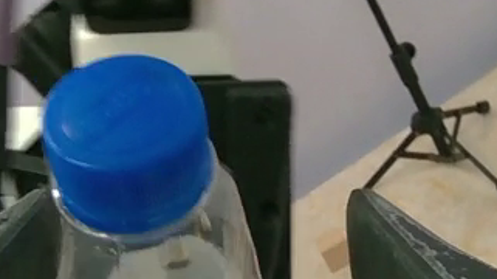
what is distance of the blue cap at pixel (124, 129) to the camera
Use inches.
Approx. 4.6 inches
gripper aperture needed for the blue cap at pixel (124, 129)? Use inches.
Approx. 1.1 inches
